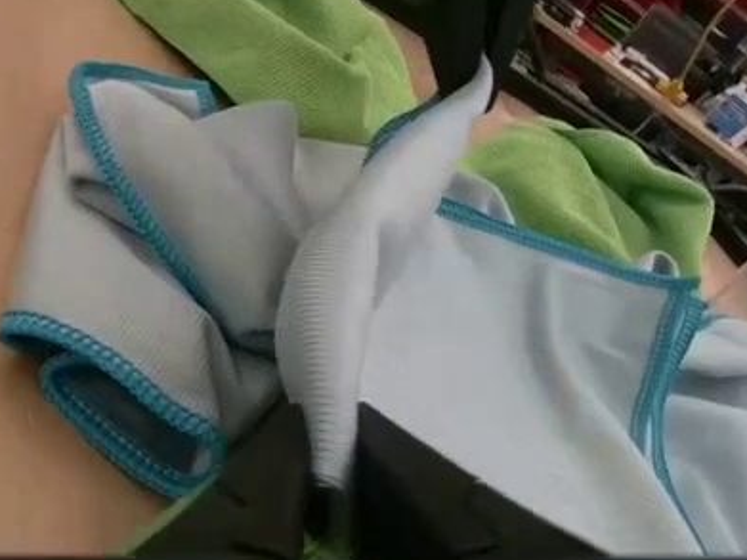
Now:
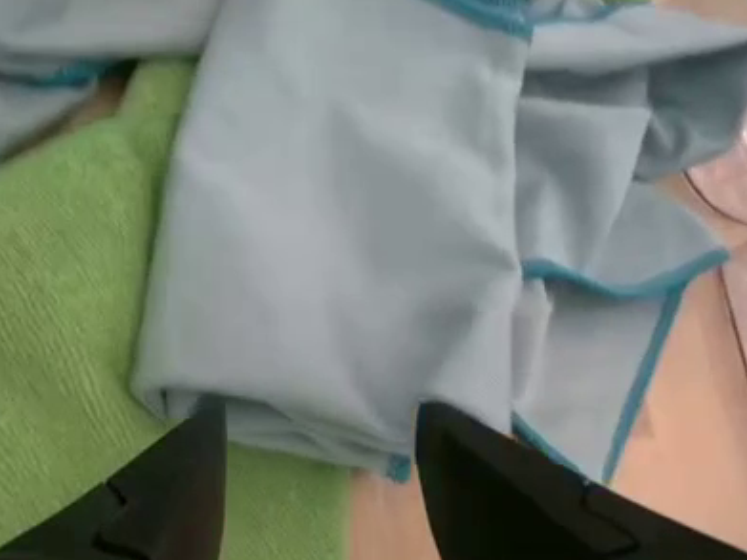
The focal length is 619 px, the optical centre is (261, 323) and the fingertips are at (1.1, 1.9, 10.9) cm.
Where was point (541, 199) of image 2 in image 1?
[703, 496]
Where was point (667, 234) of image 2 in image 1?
out of view
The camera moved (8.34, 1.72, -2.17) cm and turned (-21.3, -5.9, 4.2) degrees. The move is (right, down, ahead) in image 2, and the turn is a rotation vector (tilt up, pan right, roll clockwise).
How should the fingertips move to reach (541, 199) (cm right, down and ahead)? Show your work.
Same point in image 1: (703, 496)
Lens distortion: small
Corrected for the turn = (703, 496) rotated by (21.3, 5.9, -4.2) degrees = (798, 229)
Disparity in x = 798 - 541 = 257 px
Pixels from centre = 798 - 261 = 537 px
Depth = (focal length × move right - pixels from centre × move ahead) / disparity = (619 × 8.34 - 537 × (-2.17)) / 257 = (5162.46 - (-1165.29)) / 257 = 6327.75 / 257 = 24.6 cm
Right of the camera = (x - centre x) × depth / focal length = (541 - 261) × 24.6 / 619 = 11.1 cm
Down from the camera = (y - centre y) × depth / focal length = (199 - 323) × 24.6 / 619 = -4.9 cm
Offset = (right, down, depth) - fingertips = (11.1, -4.9, 24.6) - (1.1, 1.9, 10.9) = (10.0, -6.8, 13.7) cm
Between the fingers? no
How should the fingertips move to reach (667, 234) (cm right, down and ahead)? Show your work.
Same point in image 1: out of view, so can't triangulate
Depth ≈ 26.5 cm
Right of the camera ≈ 17.6 cm
Down from the camera ≈ -3.9 cm
Offset = (right, down, depth) - fingertips = (17.6, -3.9, 26.5) - (1.1, 1.9, 10.9) = (16.5, -5.8, 15.6) cm
Between the fingers? no
